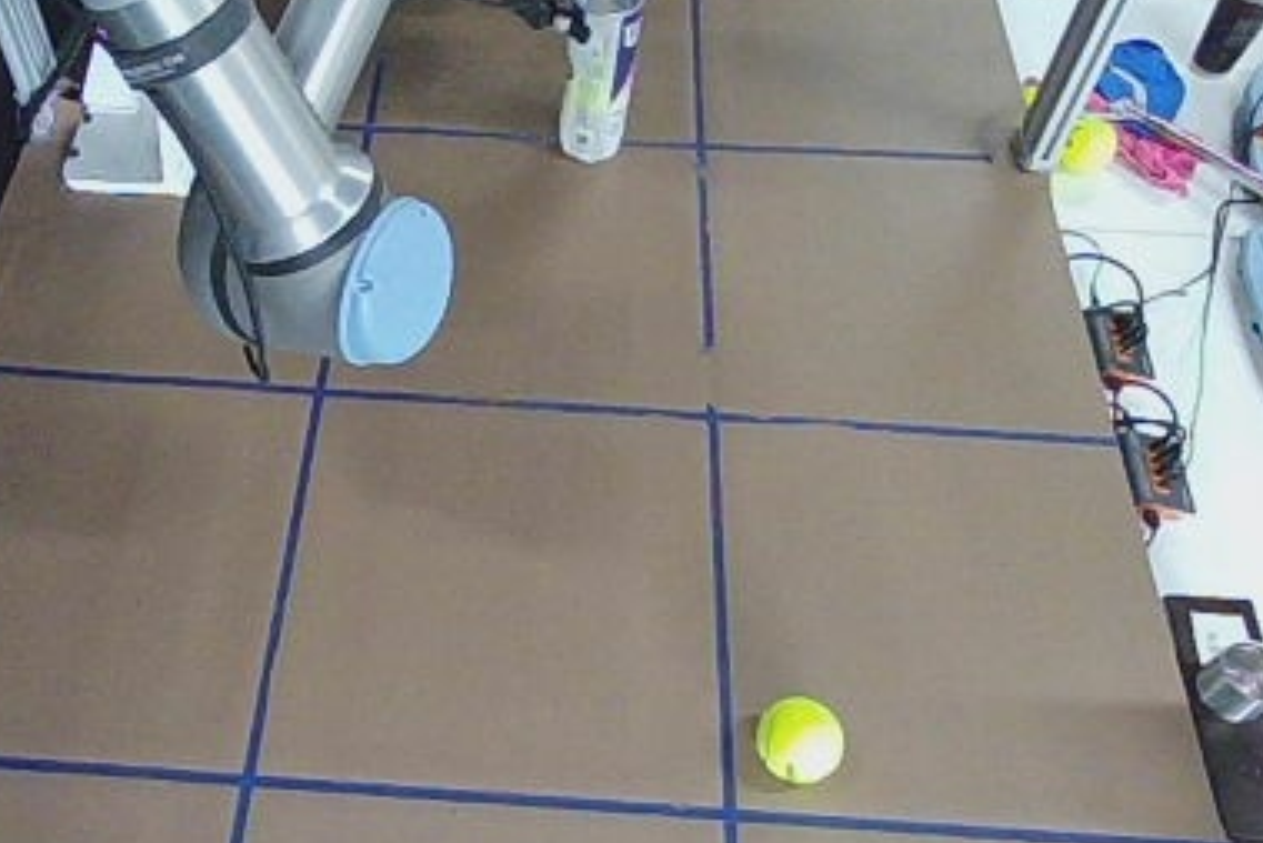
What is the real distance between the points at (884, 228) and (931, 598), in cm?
47.1
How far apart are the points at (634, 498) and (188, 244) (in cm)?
49.1
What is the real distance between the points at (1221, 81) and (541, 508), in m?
1.222
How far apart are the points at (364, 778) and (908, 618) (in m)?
0.504
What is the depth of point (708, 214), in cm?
139.8
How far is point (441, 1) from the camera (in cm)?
162.0
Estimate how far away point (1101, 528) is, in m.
1.161
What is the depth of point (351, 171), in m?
0.818
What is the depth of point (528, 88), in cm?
152.3
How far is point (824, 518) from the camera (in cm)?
116.9
